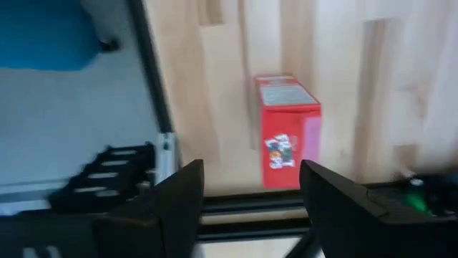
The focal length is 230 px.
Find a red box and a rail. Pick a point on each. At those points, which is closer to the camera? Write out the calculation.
Red box: at (288, 129), depth: about 16.8 cm
Rail: at (159, 105), depth: about 28.9 cm
Depths: 16.8 < 28.9
Closer: red box
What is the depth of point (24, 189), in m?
1.421
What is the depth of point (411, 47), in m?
0.260
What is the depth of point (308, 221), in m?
0.356
